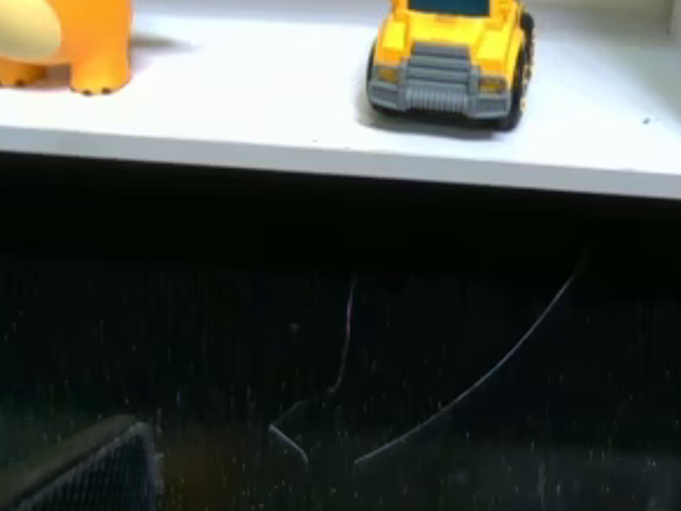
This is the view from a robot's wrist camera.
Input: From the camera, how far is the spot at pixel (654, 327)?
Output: Estimated at 336 millimetres.
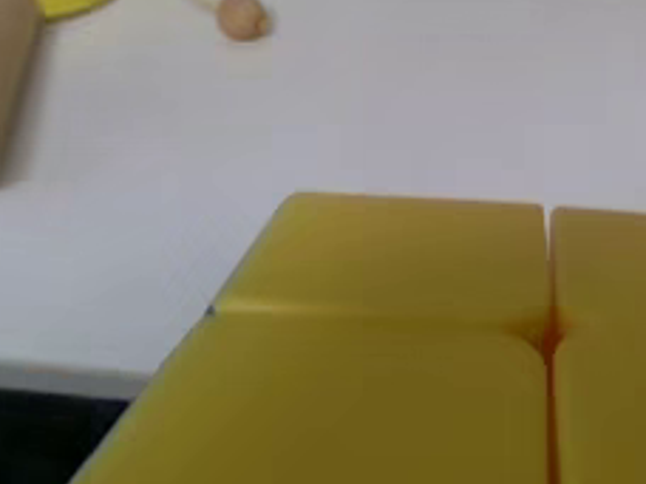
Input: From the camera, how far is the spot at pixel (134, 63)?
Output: Estimated at 248 millimetres.
